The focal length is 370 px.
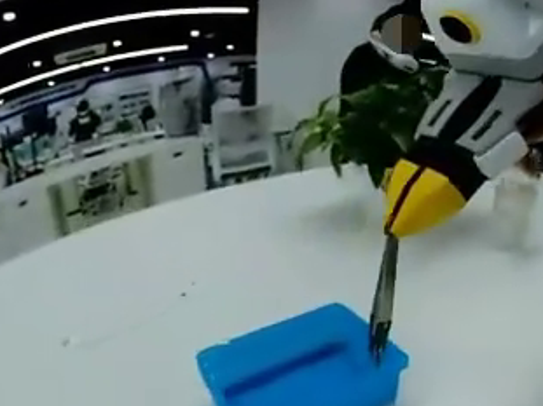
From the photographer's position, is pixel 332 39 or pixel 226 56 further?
pixel 226 56

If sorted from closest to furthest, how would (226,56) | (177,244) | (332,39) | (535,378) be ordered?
(535,378)
(177,244)
(332,39)
(226,56)

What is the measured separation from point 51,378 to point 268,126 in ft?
8.90

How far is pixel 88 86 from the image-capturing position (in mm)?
4729

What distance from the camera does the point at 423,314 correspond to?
1.419ft

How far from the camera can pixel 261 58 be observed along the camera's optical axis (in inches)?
145.02

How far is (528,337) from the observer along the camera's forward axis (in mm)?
356

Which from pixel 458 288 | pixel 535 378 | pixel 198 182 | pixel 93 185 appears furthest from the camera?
pixel 93 185

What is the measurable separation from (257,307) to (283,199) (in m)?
0.52

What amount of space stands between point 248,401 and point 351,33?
10.750 ft

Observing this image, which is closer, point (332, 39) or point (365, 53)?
point (365, 53)

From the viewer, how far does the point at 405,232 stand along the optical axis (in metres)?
0.21

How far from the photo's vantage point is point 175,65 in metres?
5.11

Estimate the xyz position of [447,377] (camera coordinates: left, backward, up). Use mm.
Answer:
(-181, -318, -177)

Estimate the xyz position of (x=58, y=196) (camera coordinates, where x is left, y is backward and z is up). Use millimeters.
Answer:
(1759, -2699, 180)

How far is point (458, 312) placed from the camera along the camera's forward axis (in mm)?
426

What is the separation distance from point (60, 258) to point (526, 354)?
3.054ft

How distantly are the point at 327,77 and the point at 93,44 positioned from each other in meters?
3.69

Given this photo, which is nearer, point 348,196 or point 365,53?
point 348,196

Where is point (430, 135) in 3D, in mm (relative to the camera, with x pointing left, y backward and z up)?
(-99, -222, 48)

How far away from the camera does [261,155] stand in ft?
9.68

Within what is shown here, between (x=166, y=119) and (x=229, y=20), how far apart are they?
2.83m

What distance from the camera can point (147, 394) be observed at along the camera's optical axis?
34.7 cm
